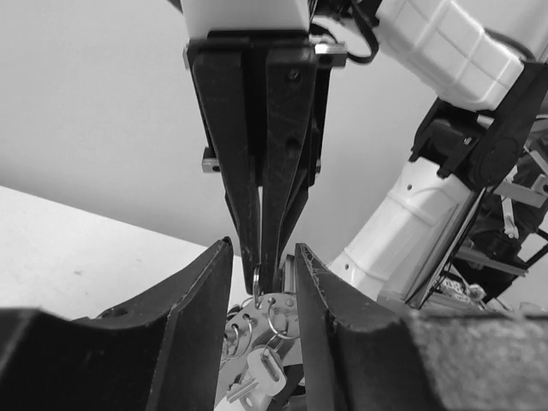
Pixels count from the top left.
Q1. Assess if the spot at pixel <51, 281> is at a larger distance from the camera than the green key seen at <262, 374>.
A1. Yes.

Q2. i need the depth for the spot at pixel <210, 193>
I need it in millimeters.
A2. 724 mm.

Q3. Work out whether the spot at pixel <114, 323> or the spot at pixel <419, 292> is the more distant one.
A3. The spot at pixel <419, 292>.

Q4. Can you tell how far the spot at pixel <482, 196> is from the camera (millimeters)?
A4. 625 mm.

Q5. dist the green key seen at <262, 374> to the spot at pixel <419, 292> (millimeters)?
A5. 656 mm.

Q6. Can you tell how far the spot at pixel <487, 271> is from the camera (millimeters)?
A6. 1284 mm.

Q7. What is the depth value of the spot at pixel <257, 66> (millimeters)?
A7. 158 mm.

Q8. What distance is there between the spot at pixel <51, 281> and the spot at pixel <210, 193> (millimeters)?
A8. 332 mm.

